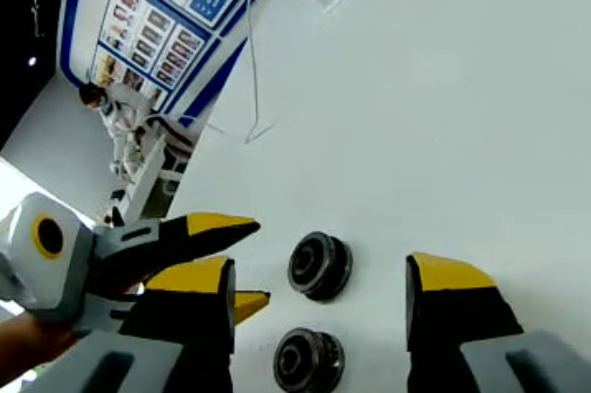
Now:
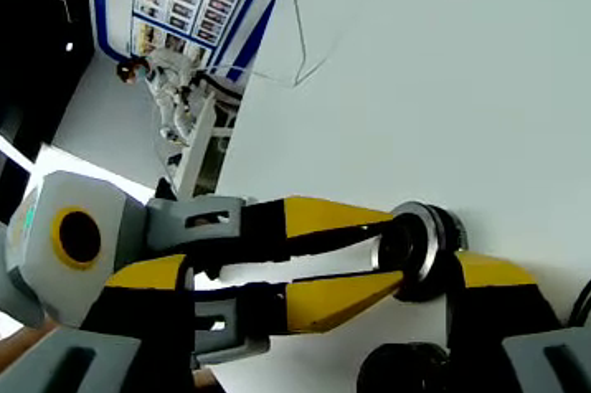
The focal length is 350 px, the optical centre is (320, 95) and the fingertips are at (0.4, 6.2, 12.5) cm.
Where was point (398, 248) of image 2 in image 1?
[304, 262]
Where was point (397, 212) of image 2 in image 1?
[307, 237]
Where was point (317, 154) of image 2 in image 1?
[259, 201]
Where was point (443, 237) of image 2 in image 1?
[337, 255]
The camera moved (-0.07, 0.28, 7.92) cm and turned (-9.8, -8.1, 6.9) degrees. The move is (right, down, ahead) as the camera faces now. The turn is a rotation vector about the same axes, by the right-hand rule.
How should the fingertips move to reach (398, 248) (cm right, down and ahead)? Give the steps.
Match in image 1: (304, 262)
Lens distortion: too large to triangulate
Estimated depth ≈ 13.4 cm
Right of the camera ≈ 3.3 cm
Down from the camera ≈ 6.4 cm
Offset = (right, down, depth) - fingertips = (3.3, 6.4, 13.4) - (0.4, 6.2, 12.5) = (2.9, 0.2, 0.9) cm
If I closed now, would that point be between the fingertips? maybe
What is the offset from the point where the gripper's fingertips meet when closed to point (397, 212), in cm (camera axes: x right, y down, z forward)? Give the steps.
Match in image 1: (307, 237)
Lens distortion: too large to triangulate
Estimated depth ≈ 14.5 cm
Right of the camera ≈ 3.4 cm
Down from the camera ≈ 5.1 cm
Offset = (right, down, depth) - fingertips = (3.4, 5.1, 14.5) - (0.4, 6.2, 12.5) = (3.0, -1.1, 2.0) cm
If I closed now, would that point be between the fingertips? no
